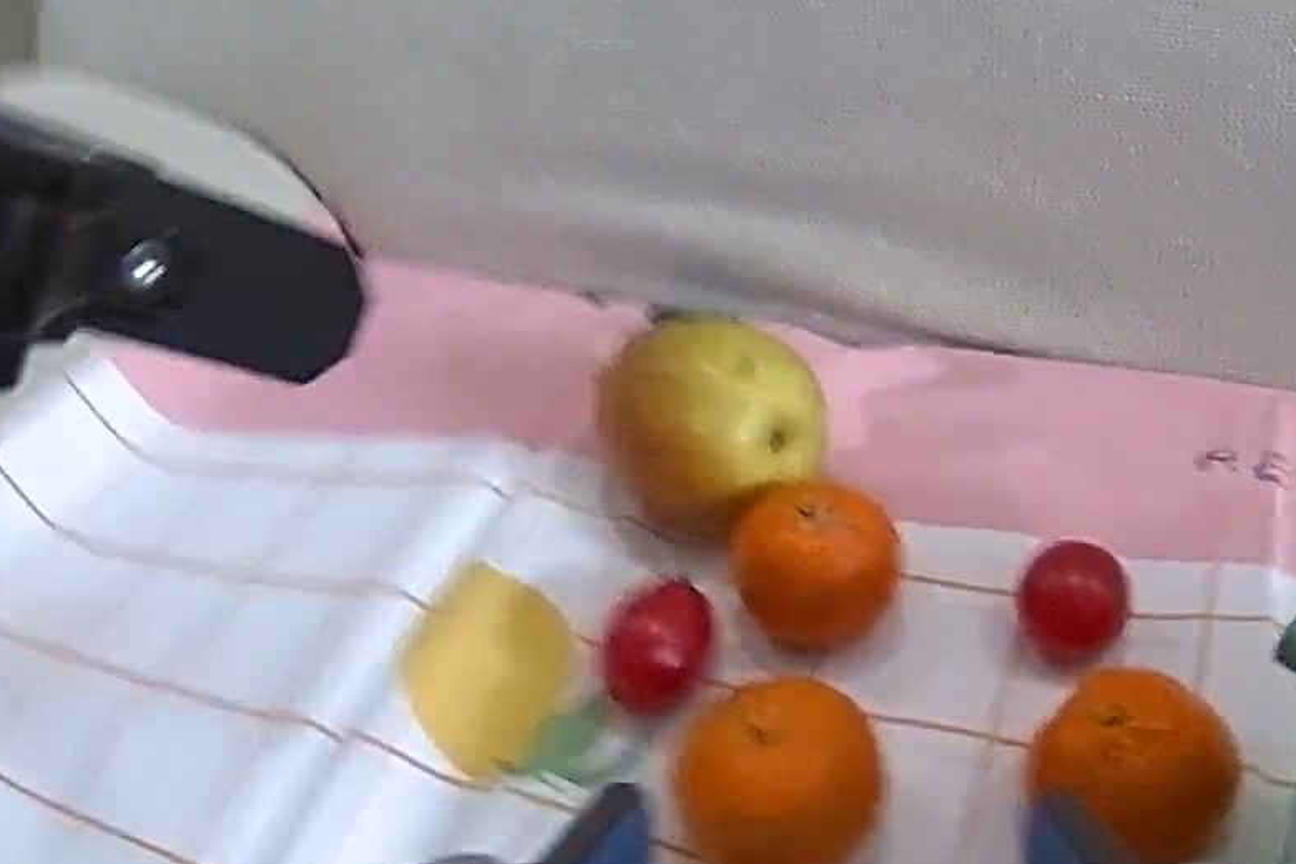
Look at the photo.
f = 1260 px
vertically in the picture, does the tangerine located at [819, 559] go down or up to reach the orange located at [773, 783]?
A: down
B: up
A
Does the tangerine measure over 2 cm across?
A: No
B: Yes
B
